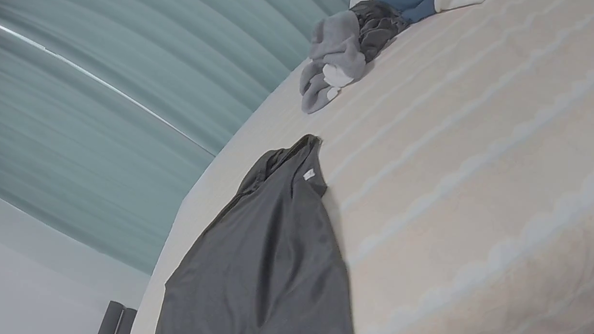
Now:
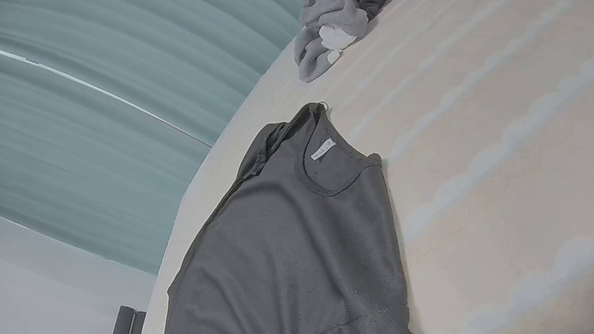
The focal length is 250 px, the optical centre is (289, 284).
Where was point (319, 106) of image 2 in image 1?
[315, 138]
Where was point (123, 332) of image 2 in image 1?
[110, 327]
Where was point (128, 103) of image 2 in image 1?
[139, 105]
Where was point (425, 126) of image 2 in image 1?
[387, 172]
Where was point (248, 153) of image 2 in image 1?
[250, 172]
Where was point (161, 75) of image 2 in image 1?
[174, 82]
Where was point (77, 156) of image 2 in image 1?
[85, 149]
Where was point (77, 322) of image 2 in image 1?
[66, 312]
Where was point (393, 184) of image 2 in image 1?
[356, 216]
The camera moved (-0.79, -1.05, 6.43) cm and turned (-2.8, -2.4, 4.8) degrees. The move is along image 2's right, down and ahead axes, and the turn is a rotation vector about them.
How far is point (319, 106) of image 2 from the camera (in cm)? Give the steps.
In image 1: (315, 138)
Lens distortion: too large to triangulate
Depth by eye ≈ 30.4 cm
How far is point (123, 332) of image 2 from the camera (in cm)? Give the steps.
In image 1: (110, 327)
Lens distortion: too large to triangulate
Depth by eye ≈ 209.0 cm
